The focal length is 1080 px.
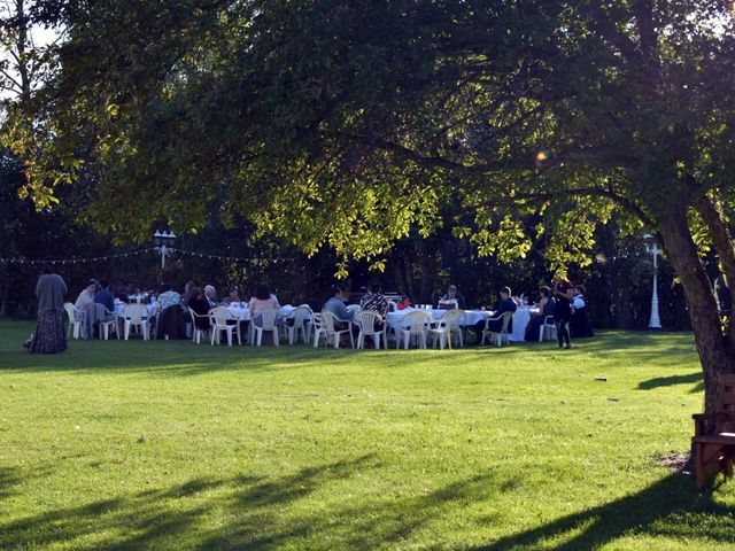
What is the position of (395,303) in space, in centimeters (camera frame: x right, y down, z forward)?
(73, 73, 2802)

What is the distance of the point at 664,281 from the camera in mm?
35531

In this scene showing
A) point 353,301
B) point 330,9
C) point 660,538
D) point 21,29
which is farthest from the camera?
point 353,301

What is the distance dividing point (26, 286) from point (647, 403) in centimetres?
3186

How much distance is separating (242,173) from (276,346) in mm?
15963

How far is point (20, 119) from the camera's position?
30.1 feet

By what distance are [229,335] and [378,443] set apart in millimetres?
15495

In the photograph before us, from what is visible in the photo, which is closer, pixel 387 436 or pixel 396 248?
pixel 387 436

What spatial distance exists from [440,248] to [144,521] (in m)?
30.6

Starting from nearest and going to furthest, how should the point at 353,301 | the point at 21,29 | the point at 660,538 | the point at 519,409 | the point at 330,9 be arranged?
the point at 660,538 < the point at 330,9 < the point at 21,29 < the point at 519,409 < the point at 353,301

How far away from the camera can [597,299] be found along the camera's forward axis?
119ft

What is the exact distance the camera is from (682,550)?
620 centimetres

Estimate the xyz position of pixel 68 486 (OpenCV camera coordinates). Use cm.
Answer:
(-221, 156, 800)

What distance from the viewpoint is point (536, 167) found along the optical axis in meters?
7.93

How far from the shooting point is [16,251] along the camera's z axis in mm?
39562

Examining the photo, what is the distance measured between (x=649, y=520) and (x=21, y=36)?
6.39 meters

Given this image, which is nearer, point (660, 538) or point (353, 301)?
point (660, 538)

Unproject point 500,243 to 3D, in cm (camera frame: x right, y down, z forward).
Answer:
(135, -32, 1105)

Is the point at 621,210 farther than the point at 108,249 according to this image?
No

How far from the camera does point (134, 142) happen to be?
802 cm

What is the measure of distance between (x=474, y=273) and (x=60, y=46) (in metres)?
28.3

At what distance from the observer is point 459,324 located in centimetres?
2531

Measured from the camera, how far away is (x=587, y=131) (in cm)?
820
